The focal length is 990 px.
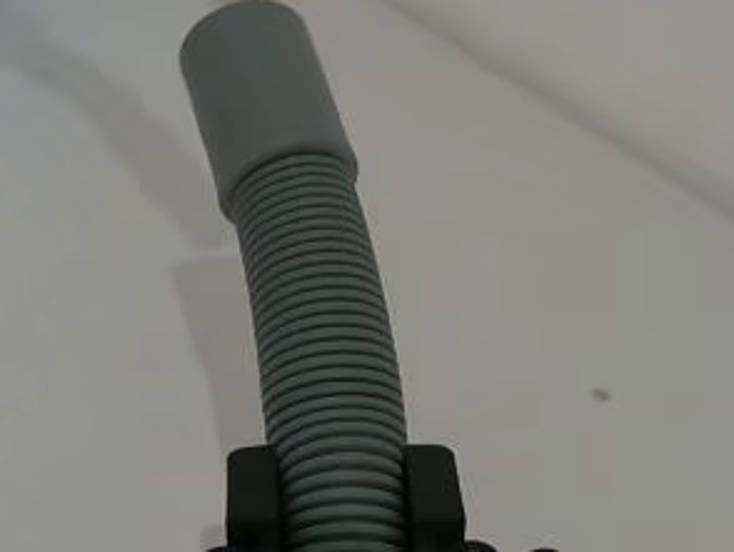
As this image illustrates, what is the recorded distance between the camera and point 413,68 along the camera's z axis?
1.552 feet

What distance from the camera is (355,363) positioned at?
0.168m

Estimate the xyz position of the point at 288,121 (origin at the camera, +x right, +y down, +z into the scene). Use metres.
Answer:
(-0.015, -0.029, 0.190)

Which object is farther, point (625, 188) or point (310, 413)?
point (625, 188)

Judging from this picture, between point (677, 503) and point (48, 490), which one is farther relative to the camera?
point (677, 503)

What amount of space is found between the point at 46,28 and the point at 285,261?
29.2cm

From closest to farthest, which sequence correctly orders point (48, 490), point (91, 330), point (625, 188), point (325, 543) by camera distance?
point (325, 543) → point (48, 490) → point (91, 330) → point (625, 188)

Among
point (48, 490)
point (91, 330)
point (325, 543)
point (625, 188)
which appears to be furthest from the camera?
point (625, 188)

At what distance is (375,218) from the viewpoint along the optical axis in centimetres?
37.9

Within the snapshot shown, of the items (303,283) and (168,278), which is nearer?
(303,283)

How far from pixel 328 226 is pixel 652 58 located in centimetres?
31.2

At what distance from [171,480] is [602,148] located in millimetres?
274

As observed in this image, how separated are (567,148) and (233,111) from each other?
0.280 meters

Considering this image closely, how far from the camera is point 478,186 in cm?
40.9

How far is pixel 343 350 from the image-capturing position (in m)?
0.168

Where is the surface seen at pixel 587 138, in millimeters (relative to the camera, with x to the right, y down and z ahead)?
(99, -61, 457)

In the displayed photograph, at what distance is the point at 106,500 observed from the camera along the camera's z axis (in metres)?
0.250

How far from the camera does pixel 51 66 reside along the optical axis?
1.307ft

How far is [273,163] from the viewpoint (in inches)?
7.35

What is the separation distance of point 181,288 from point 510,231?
0.451 ft

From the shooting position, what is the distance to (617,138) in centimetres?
46.4

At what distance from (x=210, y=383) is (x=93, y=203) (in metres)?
0.090

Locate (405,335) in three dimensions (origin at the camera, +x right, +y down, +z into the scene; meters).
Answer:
(0.013, 0.021, 0.335)
